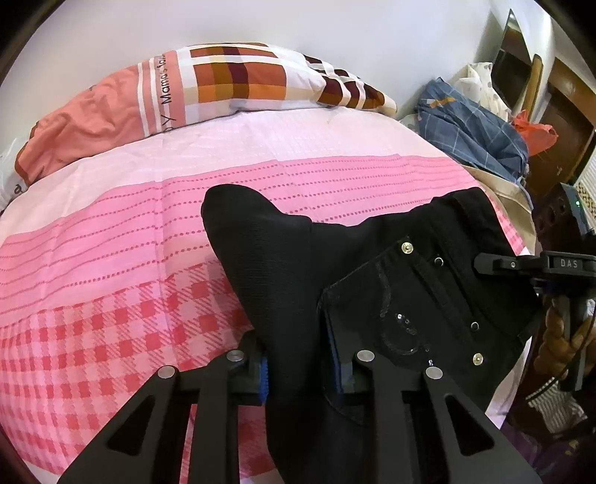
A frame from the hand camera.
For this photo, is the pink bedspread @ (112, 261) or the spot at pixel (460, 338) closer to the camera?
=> the spot at pixel (460, 338)
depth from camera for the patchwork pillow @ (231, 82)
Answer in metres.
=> 0.299 metres
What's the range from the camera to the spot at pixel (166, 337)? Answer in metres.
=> 0.140 metres
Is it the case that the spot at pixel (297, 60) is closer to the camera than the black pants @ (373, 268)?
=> no
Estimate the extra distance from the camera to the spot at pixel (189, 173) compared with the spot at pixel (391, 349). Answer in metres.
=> 0.115 metres
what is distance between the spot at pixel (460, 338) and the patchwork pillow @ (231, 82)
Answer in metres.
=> 0.458 metres
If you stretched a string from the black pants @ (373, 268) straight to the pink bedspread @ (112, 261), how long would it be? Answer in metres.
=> 0.227 metres
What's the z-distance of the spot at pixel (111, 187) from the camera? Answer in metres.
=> 0.210 metres
